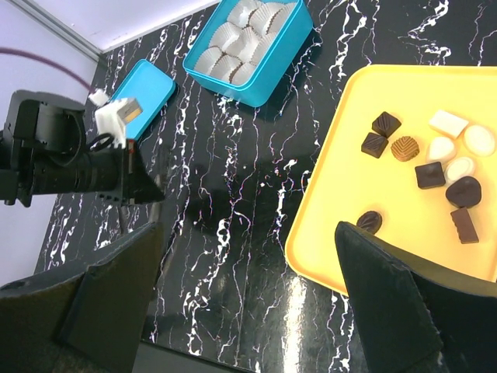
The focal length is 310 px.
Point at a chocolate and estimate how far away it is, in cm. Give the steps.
Position in the image: (463, 193)
Endpoints: (456, 181), (474, 205)
Apparent size = sqrt((474 - 456)**2 + (205 - 181)**2) = 30 px
True size ~ 3.0 cm
Distance from the camera = focal length * true size / apparent size = 310 * 3.0 / 30 = 31.0 cm
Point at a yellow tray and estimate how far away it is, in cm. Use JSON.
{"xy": [352, 183], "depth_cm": 39.8}
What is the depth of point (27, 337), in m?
0.061
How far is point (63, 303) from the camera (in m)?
0.072
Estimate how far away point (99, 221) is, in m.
0.652
